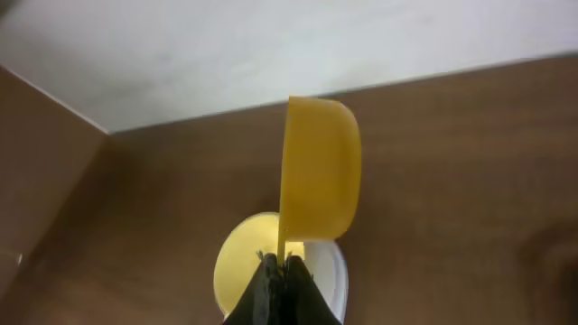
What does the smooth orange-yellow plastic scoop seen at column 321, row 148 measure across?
28 mm
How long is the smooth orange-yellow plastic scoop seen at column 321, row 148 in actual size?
52 mm
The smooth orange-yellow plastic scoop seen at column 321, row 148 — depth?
101 mm
